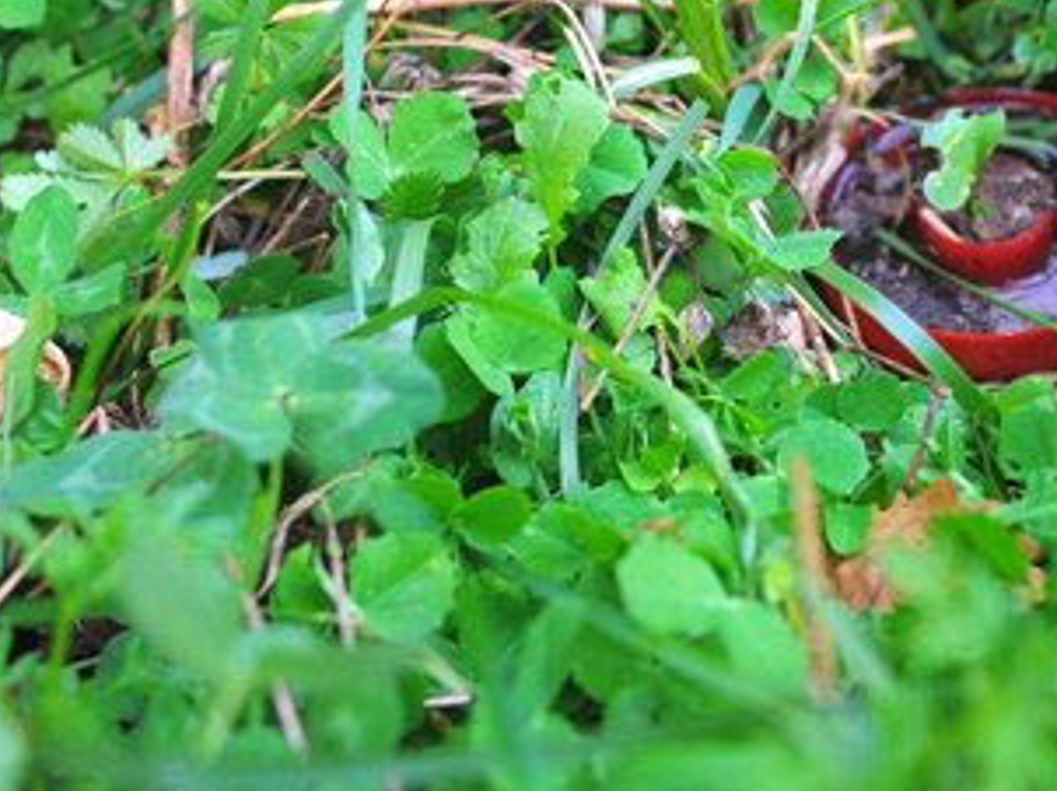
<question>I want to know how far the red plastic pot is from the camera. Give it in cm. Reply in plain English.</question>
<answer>Its depth is about 81.4 centimeters.</answer>
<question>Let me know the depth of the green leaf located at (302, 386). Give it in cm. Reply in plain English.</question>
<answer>Close to 68.2 centimeters.</answer>
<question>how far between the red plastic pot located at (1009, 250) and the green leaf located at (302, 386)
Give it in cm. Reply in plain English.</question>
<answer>I get 22.0 centimeters.</answer>
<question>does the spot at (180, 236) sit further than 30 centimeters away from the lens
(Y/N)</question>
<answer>Y</answer>
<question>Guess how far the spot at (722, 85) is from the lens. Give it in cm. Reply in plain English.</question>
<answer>The spot at (722, 85) sits about 80.5 centimeters away.</answer>
